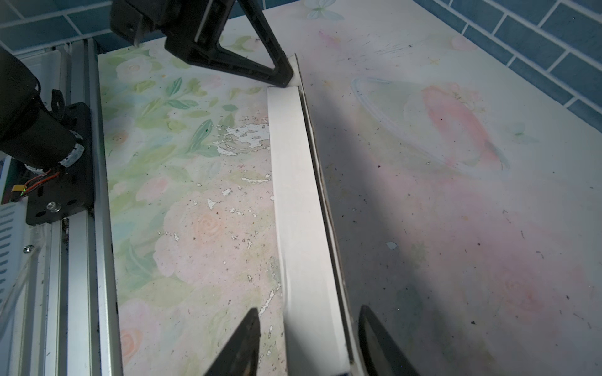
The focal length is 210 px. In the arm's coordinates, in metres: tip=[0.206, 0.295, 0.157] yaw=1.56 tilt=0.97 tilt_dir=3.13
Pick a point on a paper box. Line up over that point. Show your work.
Paper box: pixel (299, 195)
Going straight down, the gripper lands at: (304, 318)
Error right in the image ≈ -0.002 m
Error up in the image ≈ 0.065 m
Image right, in the arm's axes = (cos(yaw), sin(yaw)) = (cos(1.56), sin(1.56)) = (0.011, 1.000)
Image up, in the arm's axes = (-sin(yaw), cos(yaw)) = (-1.000, 0.011)
Move = error right × image right + error up × image up = -0.002 × (0.011, 1.000) + 0.065 × (-1.000, 0.011) = (-0.065, -0.001) m
Goal = tip + move = (0.206, 0.295) + (-0.065, -0.001) = (0.141, 0.294) m
Distance to move = √((-0.065)² + (-0.001)²) = 0.065 m
Lined up before the move (within 0.02 m)? 0.065 ≥ 0.02, so no
